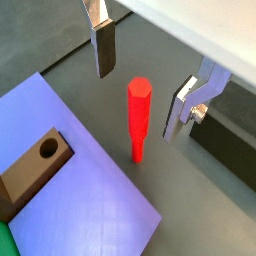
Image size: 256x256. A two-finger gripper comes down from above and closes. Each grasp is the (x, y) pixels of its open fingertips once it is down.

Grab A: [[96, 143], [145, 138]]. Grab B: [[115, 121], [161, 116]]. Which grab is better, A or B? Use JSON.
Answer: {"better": "B", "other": "slips"}

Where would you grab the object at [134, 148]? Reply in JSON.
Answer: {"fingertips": [[117, 114], [159, 117]]}

